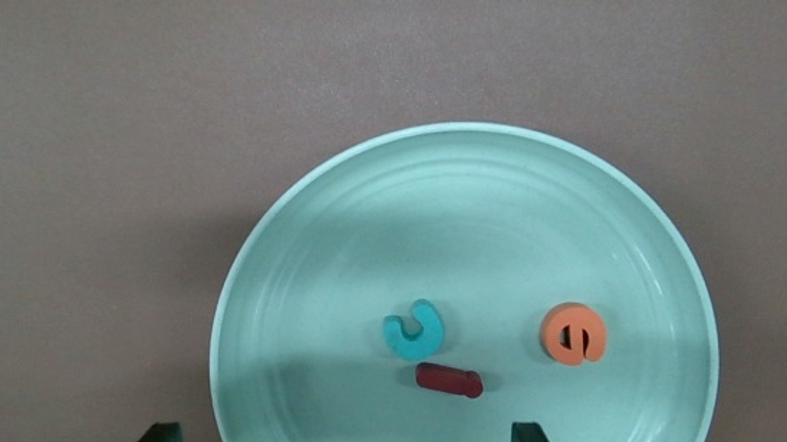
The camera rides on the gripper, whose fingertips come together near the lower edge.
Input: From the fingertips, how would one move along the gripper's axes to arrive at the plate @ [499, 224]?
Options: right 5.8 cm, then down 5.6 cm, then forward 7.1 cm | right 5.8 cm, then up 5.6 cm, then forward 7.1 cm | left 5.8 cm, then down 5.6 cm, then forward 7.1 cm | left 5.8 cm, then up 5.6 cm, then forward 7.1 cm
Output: right 5.8 cm, then up 5.6 cm, then forward 7.1 cm
